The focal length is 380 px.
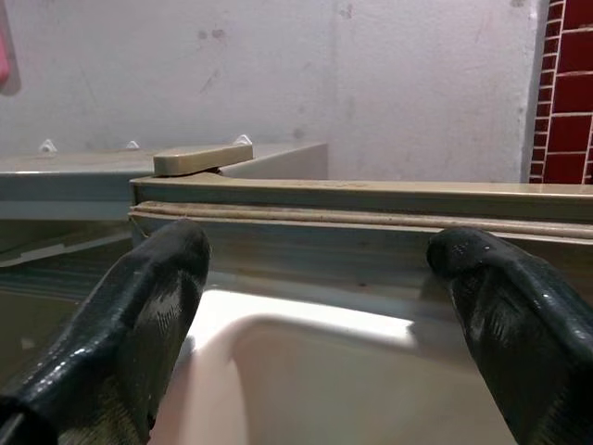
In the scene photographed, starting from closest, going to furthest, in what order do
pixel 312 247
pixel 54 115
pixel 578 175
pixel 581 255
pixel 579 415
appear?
1. pixel 579 415
2. pixel 581 255
3. pixel 312 247
4. pixel 578 175
5. pixel 54 115

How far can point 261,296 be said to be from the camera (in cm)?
13.7

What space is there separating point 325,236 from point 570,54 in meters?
0.537

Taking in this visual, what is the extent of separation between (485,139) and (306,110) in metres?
0.285

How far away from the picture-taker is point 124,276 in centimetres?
6.6

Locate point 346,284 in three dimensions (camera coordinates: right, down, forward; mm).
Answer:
(19, 24, 136)

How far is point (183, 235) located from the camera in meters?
0.091

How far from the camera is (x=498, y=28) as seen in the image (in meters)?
0.520

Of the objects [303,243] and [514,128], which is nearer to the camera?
[303,243]

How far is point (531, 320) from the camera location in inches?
2.55

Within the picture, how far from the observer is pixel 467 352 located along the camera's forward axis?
0.335 ft

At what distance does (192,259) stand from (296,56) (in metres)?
0.608

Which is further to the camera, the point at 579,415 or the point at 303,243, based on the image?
the point at 303,243

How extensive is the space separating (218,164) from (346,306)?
0.494 ft

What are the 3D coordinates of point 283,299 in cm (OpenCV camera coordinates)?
(-0.3, 2.9, 13.5)

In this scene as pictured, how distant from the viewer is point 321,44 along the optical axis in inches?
23.97

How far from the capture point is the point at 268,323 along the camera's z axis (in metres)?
0.127

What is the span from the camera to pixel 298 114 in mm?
647

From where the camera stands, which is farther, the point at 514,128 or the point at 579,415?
the point at 514,128

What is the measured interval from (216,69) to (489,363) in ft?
2.295

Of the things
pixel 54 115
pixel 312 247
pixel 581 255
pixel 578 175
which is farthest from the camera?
pixel 54 115

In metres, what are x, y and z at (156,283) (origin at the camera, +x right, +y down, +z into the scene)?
(-0.025, 0.012, 0.068)
